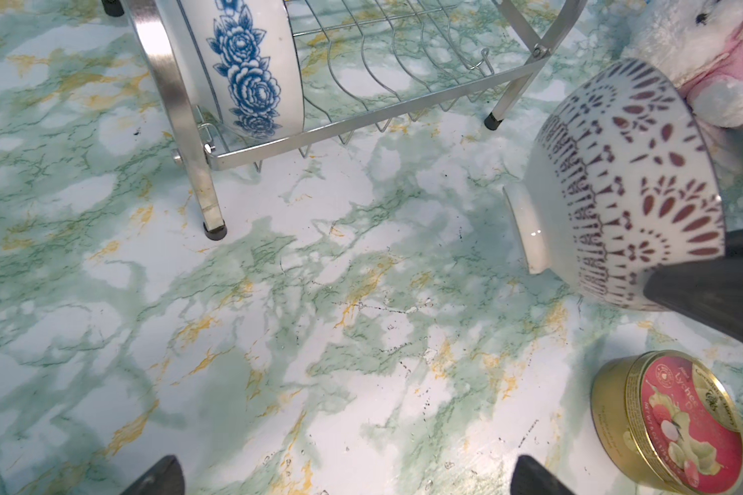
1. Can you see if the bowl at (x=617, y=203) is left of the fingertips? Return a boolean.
False
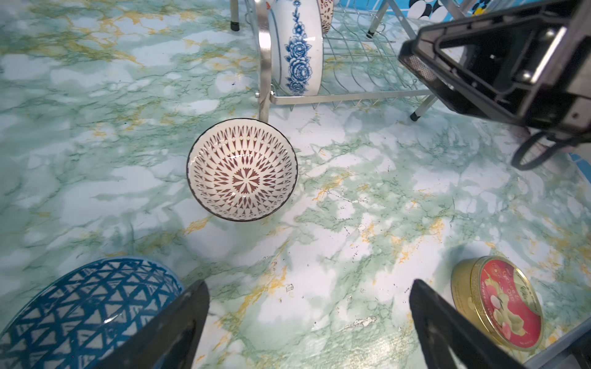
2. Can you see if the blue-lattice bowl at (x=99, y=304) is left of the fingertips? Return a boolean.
True
